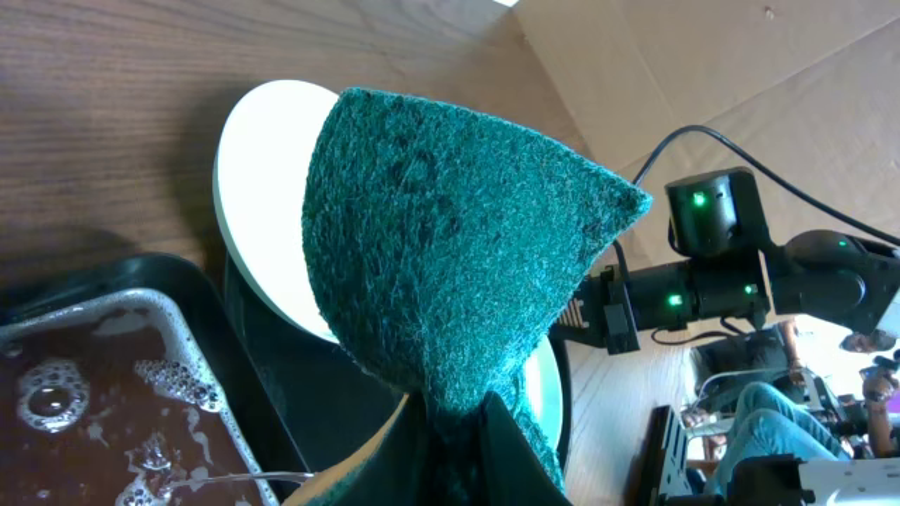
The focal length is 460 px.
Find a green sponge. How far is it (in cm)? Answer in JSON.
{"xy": [464, 217], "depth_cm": 8.6}
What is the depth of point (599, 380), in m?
0.573
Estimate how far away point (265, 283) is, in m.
0.257
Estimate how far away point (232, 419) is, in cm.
23.3
